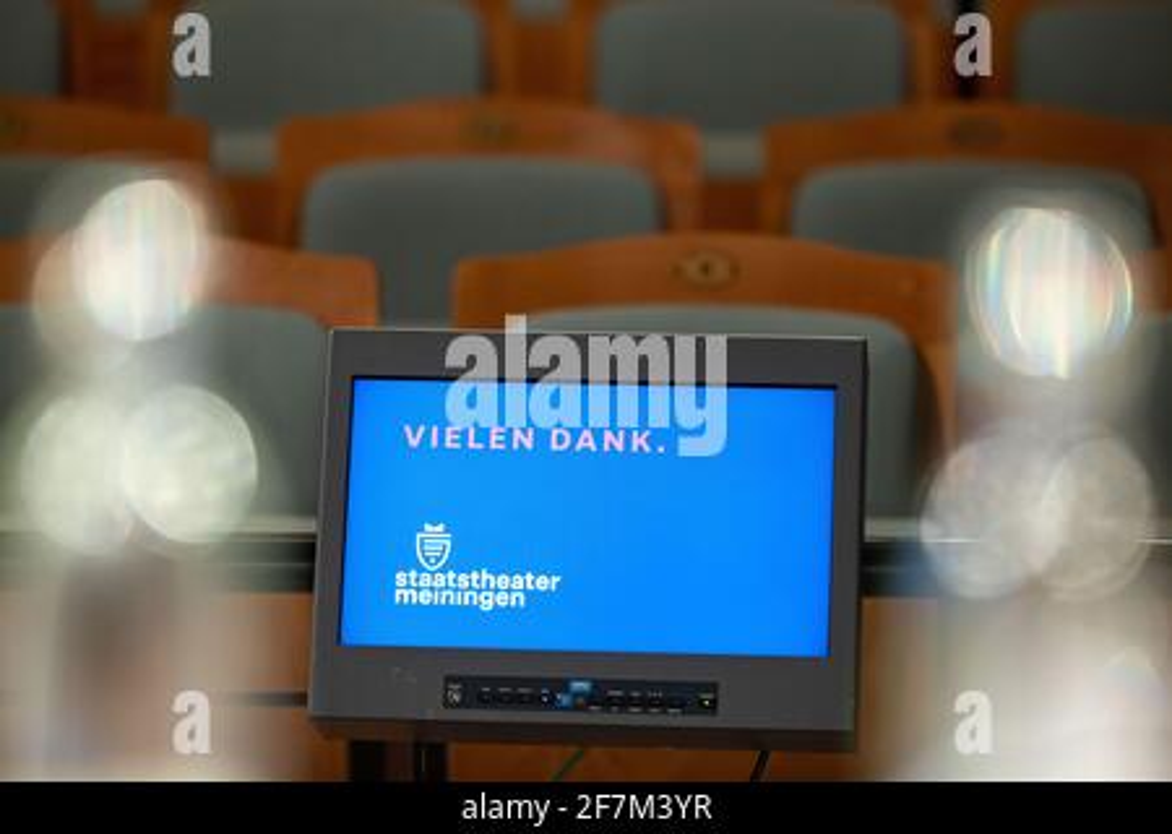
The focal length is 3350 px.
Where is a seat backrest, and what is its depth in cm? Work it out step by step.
Pixel: (727, 282)
Edge pixels: (462, 267), (951, 308)
Apparent size = √((951 - 462)² + (308 - 267)²) = 491 px
True size ≈ 55.2 cm
Depth = focal length × true size / apparent size = 3350 × 55.2 / 491 = 376.6 cm
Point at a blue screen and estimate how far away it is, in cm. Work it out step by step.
Pixel: (587, 530)
Edge pixels: (347, 525), (826, 535)
Apparent size = √((826 - 347)² + (535 - 525)²) = 479 px
True size ≈ 35.3 cm
Depth = focal length × true size / apparent size = 3350 × 35.3 / 479 = 246.9 cm
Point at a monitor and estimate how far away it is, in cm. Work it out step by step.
Pixel: (587, 540)
Edge pixels: (321, 540), (858, 546)
Apparent size = √((858 - 321)² + (546 - 540)²) = 537 px
True size ≈ 39.5 cm
Depth = focal length × true size / apparent size = 3350 × 39.5 / 537 = 246.4 cm
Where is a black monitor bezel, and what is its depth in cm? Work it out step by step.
Pixel: (743, 681)
Edge pixels: (316, 598), (858, 582)
Apparent size = √((858 - 316)² + (598 - 582)²) = 542 px
True size ≈ 39.6 cm
Depth = focal length × true size / apparent size = 3350 × 39.6 / 542 = 244.8 cm
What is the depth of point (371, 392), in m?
2.511
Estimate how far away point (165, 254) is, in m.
3.868
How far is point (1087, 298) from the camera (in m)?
3.856
